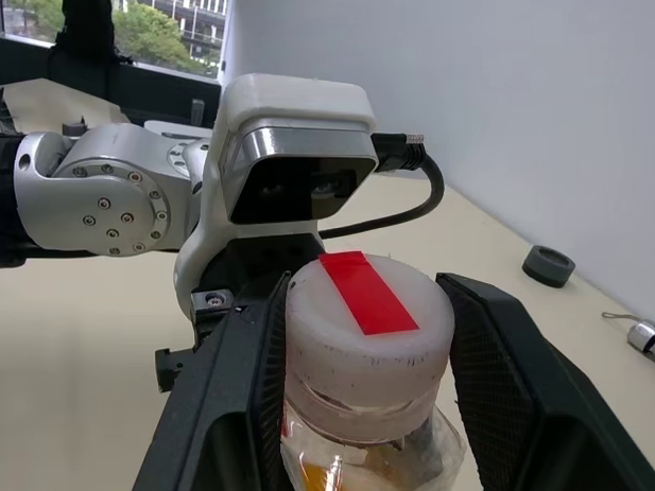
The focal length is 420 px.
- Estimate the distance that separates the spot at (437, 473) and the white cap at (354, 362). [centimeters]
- 4.5 centimetres
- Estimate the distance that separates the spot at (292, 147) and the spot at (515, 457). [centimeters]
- 8.8 centimetres
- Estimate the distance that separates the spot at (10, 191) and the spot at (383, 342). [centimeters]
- 19.7 centimetres
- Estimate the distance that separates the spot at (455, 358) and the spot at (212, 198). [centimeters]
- 9.9 centimetres
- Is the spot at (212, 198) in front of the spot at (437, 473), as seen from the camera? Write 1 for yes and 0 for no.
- 0
